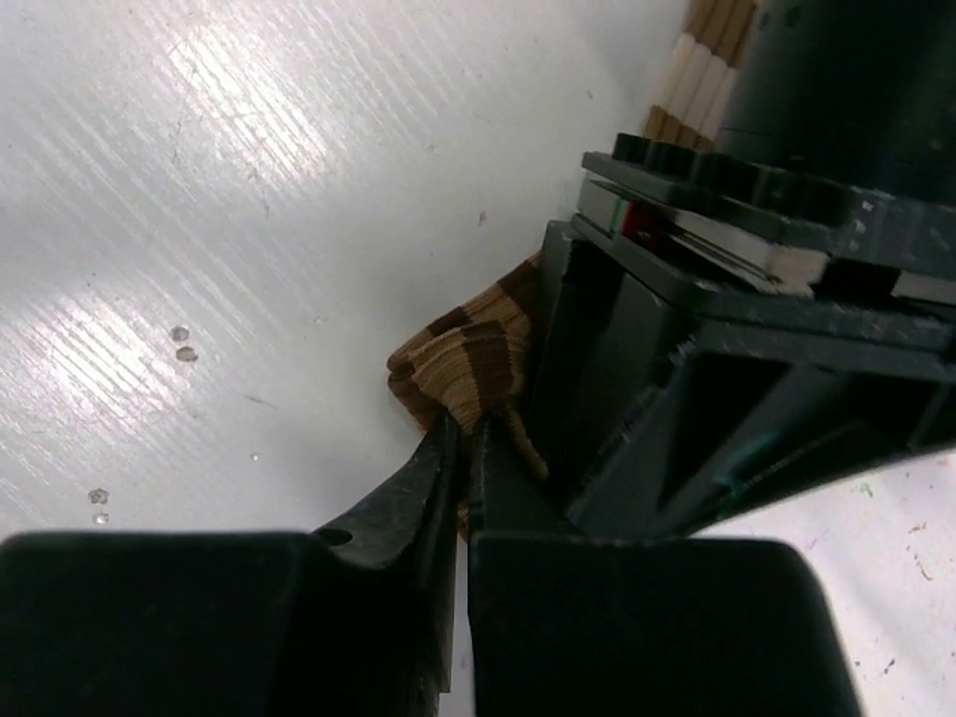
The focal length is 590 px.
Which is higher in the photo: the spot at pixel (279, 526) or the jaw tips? The jaw tips.
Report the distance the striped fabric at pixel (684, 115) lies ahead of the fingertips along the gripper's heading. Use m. 0.085m.
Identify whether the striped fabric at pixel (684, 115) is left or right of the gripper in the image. Right.
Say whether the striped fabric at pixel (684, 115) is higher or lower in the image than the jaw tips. Higher.
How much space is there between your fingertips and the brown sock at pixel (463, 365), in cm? 2.0cm.
